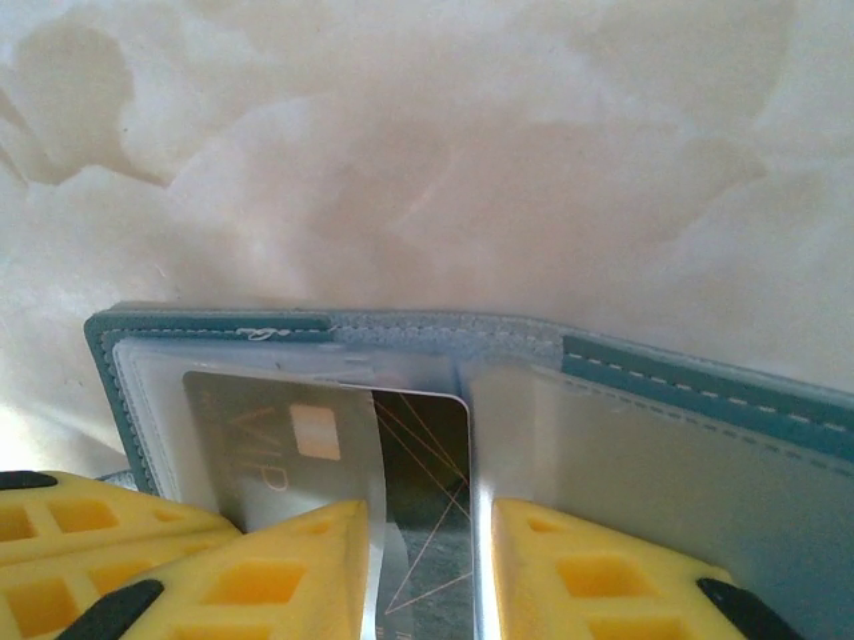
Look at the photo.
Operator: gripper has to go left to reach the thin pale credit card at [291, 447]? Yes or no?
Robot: Yes
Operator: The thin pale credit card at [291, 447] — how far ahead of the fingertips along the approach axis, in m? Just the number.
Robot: 0.010
